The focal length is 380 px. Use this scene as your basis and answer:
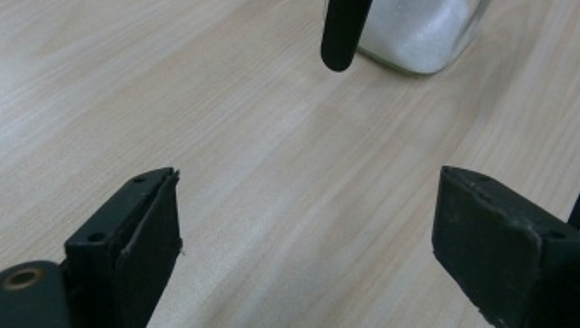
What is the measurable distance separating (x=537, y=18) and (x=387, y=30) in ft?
0.311

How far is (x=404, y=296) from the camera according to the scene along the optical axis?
0.133 meters

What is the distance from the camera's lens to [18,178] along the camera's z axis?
152 millimetres

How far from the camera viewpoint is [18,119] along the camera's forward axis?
0.168 m

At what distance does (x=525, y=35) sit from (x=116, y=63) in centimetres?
22.6

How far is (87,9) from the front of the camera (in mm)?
214

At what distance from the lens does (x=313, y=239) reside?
0.143 meters

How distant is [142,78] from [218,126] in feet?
0.168

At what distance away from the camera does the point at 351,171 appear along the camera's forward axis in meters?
0.160

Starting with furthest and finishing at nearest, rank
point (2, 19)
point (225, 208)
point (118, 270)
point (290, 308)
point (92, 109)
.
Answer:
point (2, 19), point (92, 109), point (225, 208), point (290, 308), point (118, 270)

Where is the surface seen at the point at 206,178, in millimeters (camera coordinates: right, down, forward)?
(-35, 6, 155)

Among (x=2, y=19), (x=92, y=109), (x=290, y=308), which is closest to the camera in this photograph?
(x=290, y=308)

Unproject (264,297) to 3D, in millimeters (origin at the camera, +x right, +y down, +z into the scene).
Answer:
(-9, 46, 130)

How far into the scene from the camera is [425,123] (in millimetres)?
176

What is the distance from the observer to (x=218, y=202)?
0.150 metres

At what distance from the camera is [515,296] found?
0.236 feet

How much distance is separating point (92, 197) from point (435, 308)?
0.136 meters

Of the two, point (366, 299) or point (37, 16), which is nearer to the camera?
point (366, 299)

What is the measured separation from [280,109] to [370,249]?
0.251 ft

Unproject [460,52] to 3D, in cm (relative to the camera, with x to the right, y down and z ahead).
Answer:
(9.2, -6.0, 20.5)

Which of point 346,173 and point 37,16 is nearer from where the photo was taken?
point 346,173

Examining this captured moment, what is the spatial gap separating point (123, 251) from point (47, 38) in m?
0.187
